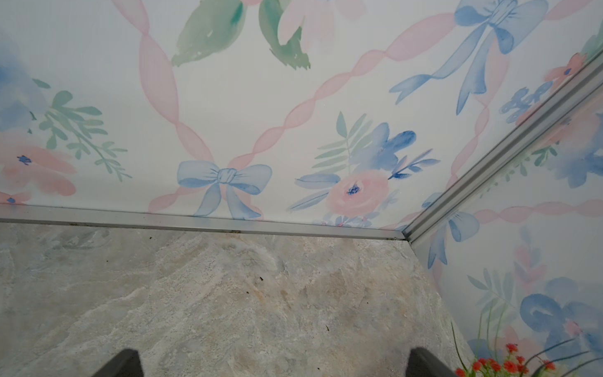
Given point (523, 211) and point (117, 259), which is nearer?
point (117, 259)

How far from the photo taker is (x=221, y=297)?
365 millimetres

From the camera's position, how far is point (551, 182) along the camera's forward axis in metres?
0.54

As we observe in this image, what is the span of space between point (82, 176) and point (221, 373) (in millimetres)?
291

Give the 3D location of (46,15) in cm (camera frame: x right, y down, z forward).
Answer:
(-22.1, -14.0, 22.7)

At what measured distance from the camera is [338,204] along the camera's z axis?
22.10 inches

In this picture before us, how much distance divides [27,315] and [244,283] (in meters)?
0.24

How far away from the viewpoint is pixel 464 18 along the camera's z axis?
37.0 cm

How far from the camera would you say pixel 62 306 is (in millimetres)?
270

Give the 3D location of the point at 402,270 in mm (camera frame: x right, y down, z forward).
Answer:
(208, 162, 595)

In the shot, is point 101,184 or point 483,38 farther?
point 483,38

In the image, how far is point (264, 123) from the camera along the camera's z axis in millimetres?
377

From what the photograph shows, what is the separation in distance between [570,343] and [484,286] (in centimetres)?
13.8

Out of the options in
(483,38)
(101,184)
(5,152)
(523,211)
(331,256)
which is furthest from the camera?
(523,211)

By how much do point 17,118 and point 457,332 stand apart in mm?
736

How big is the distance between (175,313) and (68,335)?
10.6 cm

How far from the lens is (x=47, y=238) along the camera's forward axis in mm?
304

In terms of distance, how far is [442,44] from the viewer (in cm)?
38.6

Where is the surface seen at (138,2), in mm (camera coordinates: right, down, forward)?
(-148, -157, 244)

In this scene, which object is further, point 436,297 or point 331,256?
point 436,297

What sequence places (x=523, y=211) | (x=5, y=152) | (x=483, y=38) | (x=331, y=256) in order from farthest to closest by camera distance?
(x=523, y=211)
(x=331, y=256)
(x=483, y=38)
(x=5, y=152)

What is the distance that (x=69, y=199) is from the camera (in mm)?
349

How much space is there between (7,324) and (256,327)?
26.4 centimetres
